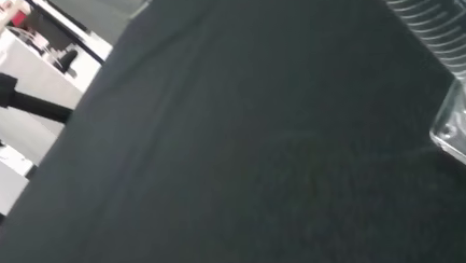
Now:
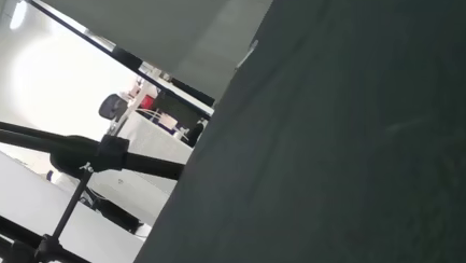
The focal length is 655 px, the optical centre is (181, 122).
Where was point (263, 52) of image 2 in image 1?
[159, 13]
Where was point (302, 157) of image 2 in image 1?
[199, 140]
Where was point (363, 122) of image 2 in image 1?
[256, 123]
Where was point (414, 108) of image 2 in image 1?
[301, 124]
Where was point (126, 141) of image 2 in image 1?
[15, 81]
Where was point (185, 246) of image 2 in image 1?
[76, 197]
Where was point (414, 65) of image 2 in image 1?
[304, 83]
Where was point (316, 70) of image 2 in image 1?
[215, 55]
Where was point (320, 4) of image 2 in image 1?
out of view
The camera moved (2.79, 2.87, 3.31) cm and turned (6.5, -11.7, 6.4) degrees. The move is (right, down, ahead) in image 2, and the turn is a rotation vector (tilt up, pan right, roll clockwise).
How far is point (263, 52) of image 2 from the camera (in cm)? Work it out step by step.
Same point in image 1: (159, 13)
Lens distortion: small
With the camera's turn undone = (159, 13) rotated by (-6.5, 11.7, -6.4) degrees = (285, 83)
Disparity in y = 83 - 52 = 31 px
Pixels from centre = 83 - 122 = -39 px
Depth = (focal length * move down - pixels from centre * move ahead) / disparity = (655 * 2.87 - (-39) * 3.31) / 31 = (1879.85 - (-129.09)) / 31 = 2008.94 / 31 = 64.8 cm
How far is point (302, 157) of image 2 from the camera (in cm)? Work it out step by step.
Same point in image 1: (199, 140)
Lens distortion: small
With the camera's turn undone = (199, 140) rotated by (-6.5, 11.7, -6.4) degrees = (342, 207)
Disparity in y = 207 - 157 = 50 px
Pixels from centre = 207 - 122 = 85 px
Depth = (focal length * move down - pixels from centre * move ahead) / disparity = (655 * 2.87 - 85 * 3.31) / 50 = (1879.85 - 281.35) / 50 = 1598.5 / 50 = 32.0 cm
